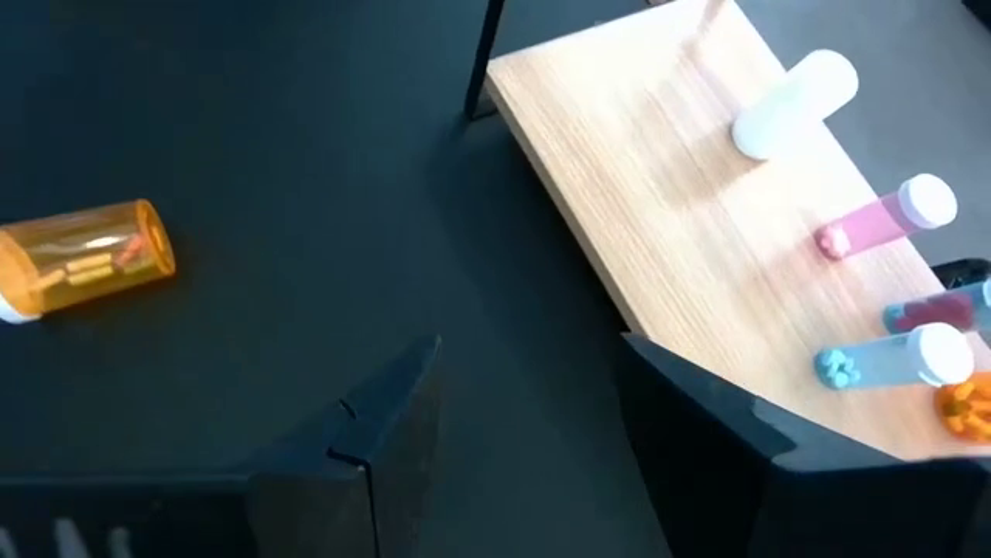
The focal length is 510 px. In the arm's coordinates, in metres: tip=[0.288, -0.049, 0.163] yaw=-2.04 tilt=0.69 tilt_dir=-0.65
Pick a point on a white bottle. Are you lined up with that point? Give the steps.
White bottle: at (821, 84)
Where the gripper would land if it went straight down: (464, 409)
Error right in the image ≈ 0.172 m
Error up in the image ≈ 0.159 m
Image right, in the arm's axes = (cos(yaw), sin(yaw)) = (cos(-2.04), sin(-2.04)) = (-0.452, -0.892)
Image up, in the arm's axes = (-sin(yaw), cos(yaw)) = (0.892, -0.452)
Move = error right · image right + error up · image up = 0.172 · (-0.452, -0.892) + 0.159 · (0.892, -0.452) = (0.064, -0.225) m
Goal = tip + move = (0.288, -0.049) + (0.064, -0.225) = (0.352, -0.274) m
Length of the move = √(0.064² + (-0.225)²) = 0.234 m
Lined up (within 0.02 m)? 0.234 ≥ 0.02, so no
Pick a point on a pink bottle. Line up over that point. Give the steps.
Pink bottle: at (917, 208)
Where the gripper would land if it went straight down: (464, 409)
Error right in the image ≈ 0.209 m
Error up in the image ≈ 0.092 m
Image right, in the arm's axes = (cos(yaw), sin(yaw)) = (cos(-2.04), sin(-2.04)) = (-0.452, -0.892)
Image up, in the arm's axes = (-sin(yaw), cos(yaw)) = (0.892, -0.452)
Move = error right · image right + error up · image up = 0.209 · (-0.452, -0.892) + 0.092 · (0.892, -0.452) = (-0.012, -0.228) m
Goal = tip + move = (0.288, -0.049) + (-0.012, -0.228) = (0.276, -0.277) m
Length of the move = √((-0.012)² + (-0.228)²) = 0.228 m
Lined up to begin with (within 0.02 m)? 0.228 ≥ 0.02, so no
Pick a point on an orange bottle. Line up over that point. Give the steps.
Orange bottle: at (78, 256)
Where the gripper would land if it went straight down: (464, 409)
Error right in the image ≈ -0.185 m
Error up in the image ≈ 0.063 m
Image right, in the arm's axes = (cos(yaw), sin(yaw)) = (cos(-2.04), sin(-2.04)) = (-0.452, -0.892)
Image up, in the arm's axes = (-sin(yaw), cos(yaw)) = (0.892, -0.452)
Move = error right · image right + error up · image up = -0.185 · (-0.452, -0.892) + 0.063 · (0.892, -0.452) = (0.140, 0.137) m
Goal = tip + move = (0.288, -0.049) + (0.140, 0.137) = (0.428, 0.088) m
Length of the move = √(0.140² + 0.137²) = 0.196 m
Lined up to begin with (within 0.02 m)? 0.196 ≥ 0.02, so no
